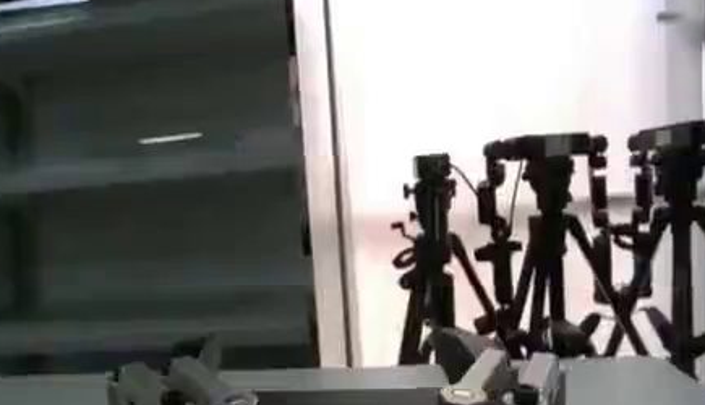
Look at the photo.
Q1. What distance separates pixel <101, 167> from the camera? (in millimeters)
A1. Around 1119 mm.

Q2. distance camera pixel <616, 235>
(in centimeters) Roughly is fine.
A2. The camera is 133 cm from pixel <616, 235>.

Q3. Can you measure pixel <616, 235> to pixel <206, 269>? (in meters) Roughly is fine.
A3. roughly 1.06 m

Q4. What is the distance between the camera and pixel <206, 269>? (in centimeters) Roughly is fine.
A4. Somewhere near 147 cm.

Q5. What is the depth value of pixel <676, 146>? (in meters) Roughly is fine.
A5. It's roughly 1.16 m from the lens.

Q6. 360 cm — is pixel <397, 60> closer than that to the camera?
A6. Yes.

